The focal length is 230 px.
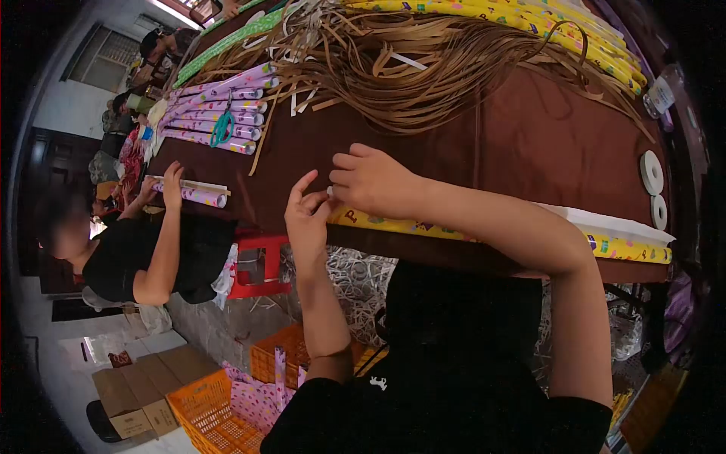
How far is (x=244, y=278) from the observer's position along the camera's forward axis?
1449 mm

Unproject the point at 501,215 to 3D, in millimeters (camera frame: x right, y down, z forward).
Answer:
(156, -14, 227)

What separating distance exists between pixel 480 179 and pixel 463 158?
0.04 m

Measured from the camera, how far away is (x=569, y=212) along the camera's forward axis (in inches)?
8.79

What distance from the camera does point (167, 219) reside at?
1.502 feet

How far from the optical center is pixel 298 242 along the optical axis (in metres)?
0.30

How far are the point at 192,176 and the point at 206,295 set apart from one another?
2.255 feet

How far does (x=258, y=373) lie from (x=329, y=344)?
0.87 m

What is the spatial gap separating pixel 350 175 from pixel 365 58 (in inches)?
10.57

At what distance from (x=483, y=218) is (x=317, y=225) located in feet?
0.67

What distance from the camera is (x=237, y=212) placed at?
44.7cm

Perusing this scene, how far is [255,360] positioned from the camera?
2.990 ft

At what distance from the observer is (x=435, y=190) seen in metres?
0.26

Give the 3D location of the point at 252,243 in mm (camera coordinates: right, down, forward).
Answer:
(-520, 75, 1012)

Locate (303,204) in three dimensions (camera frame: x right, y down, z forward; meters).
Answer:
(-0.087, -0.035, 0.337)

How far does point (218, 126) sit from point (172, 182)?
0.714ft

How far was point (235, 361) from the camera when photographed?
148.8 centimetres

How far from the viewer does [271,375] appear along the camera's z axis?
880 millimetres
